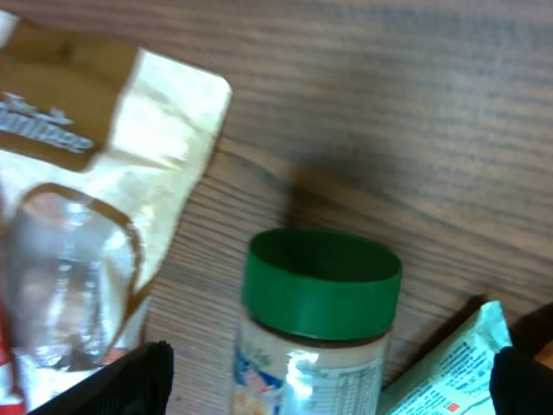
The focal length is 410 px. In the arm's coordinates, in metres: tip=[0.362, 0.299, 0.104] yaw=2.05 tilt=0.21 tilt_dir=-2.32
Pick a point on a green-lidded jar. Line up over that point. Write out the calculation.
Green-lidded jar: pixel (321, 281)
Where the gripper would land: (343, 287)
Offset right in the picture ≈ -0.008 m
Offset up in the picture ≈ 0.003 m
Picture right, in the arm's axes = (cos(yaw), sin(yaw)) = (cos(2.05), sin(2.05)) = (-0.461, 0.887)
Picture up, in the arm's axes = (-sin(yaw), cos(yaw)) = (-0.887, -0.461)
Move = offset right * picture right + offset up * picture up = -0.008 * (-0.461, 0.887) + 0.003 * (-0.887, -0.461) = (0.001, -0.008) m
Target = tip + move = (0.362, 0.299) + (0.001, -0.008) = (0.363, 0.291) m
Distance to move = sqrt(0.001^2 + (-0.008)^2) = 0.008 m
Lined up before moving (within 0.02 m)? 0.008 < 0.02, so yes
